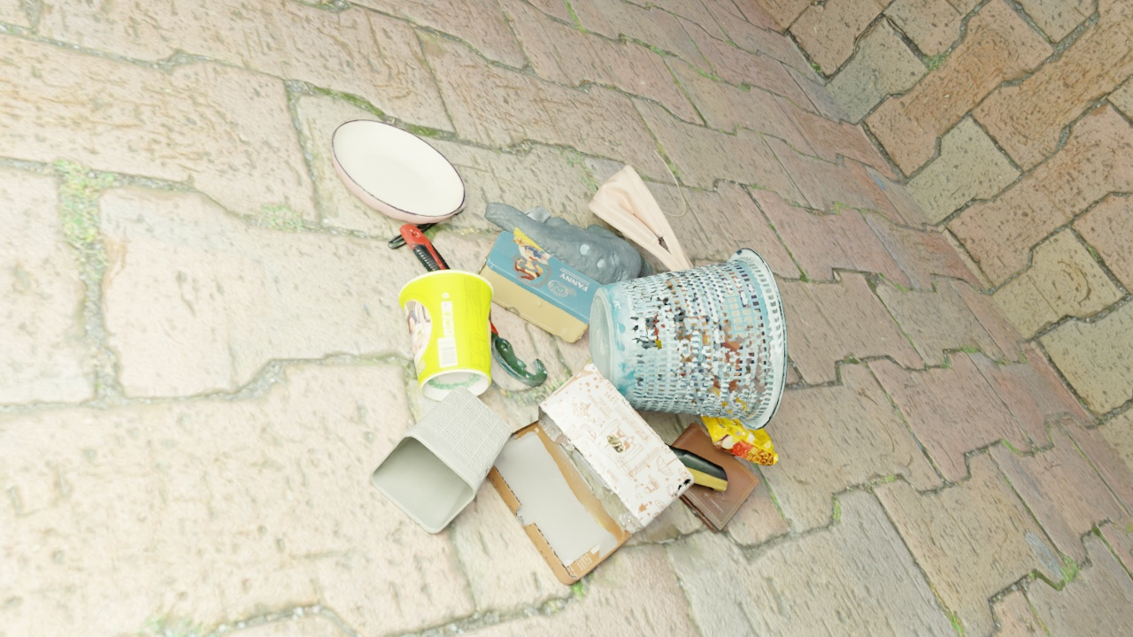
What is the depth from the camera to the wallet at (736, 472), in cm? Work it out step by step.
Edge pixels: (672, 443), (741, 506)
Actual span across the view ≈ 12.6 cm
Span in pixels = sqrt((741 - 672)^2 + (506 - 443)^2) = 93 px
Focal length ≈ 810 px
Depth = focal length * actual span / span in pixels = 810 * 12.6 / 93 = 109.7 cm
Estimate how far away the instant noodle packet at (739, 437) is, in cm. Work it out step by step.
Edge pixels: (701, 416), (777, 461)
Actual span across the view ≈ 12.1 cm
Span in pixels = sqrt((777 - 701)^2 + (461 - 416)^2) = 88 px
Depth = focal length * actual span / span in pixels = 810 * 12.1 / 88 = 111.4 cm
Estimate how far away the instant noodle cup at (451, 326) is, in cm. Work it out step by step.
Edge pixels: (441, 270), (441, 400)
Actual span across the view ≈ 14.9 cm
Span in pixels = 400 - 270 = 130 px
Depth = focal length * actual span / span in pixels = 810 * 14.9 / 130 = 92.8 cm
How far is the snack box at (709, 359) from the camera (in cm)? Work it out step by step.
Edge pixels: (718, 329), (718, 396)
Actual span across the view ≈ 9.9 cm
Span in pixels = 396 - 329 = 67 px
Depth = focal length * actual span / span in pixels = 810 * 9.9 / 67 = 119.7 cm
